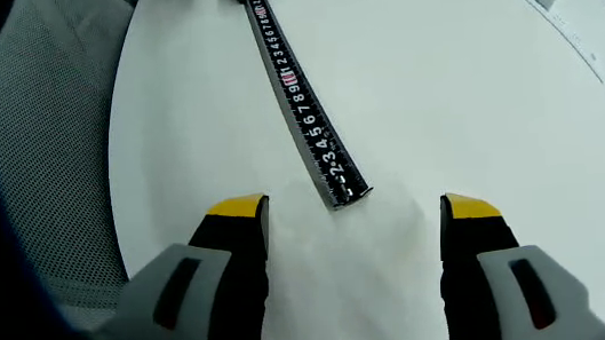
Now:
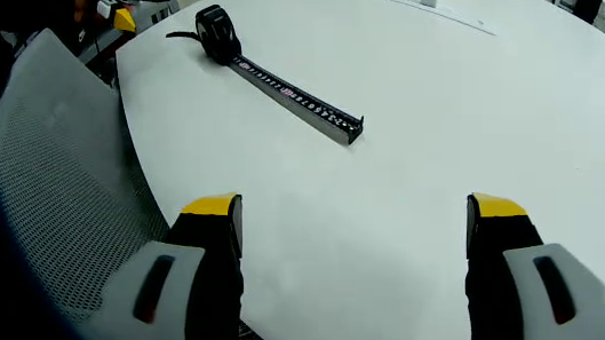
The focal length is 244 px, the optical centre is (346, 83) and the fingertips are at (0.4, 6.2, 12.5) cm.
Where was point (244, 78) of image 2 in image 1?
[256, 27]
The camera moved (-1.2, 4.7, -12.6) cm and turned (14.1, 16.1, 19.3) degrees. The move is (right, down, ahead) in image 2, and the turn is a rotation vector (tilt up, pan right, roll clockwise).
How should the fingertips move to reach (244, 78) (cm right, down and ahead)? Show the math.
In image 1: (256, 27)
Lens distortion: small
Corrected for the turn = (256, 27) rotated by (-14.1, -16.1, -19.3) degrees = (163, 134)
Parallax in x = 163 - 244 = -81 px
Pixels from centre = 163 - 346 = -183 px
Depth = (focal length · move right - pixels from centre · move ahead) / parallax = (244 · (-1.2) - (-183) · (-12.6)) / (-81) = (-292.8 - 2305.8) / (-81) = -2598.6 / (-81) = 32.1 cm
Right of the camera ≈ -14.4 cm
Down from the camera ≈ -0.8 cm
Offset = (right, down, depth) - fingertips = (-14.4, -0.8, 32.1) - (0.4, 6.2, 12.5) = (-14.8, -7.0, 19.6) cm
Between the fingers? no
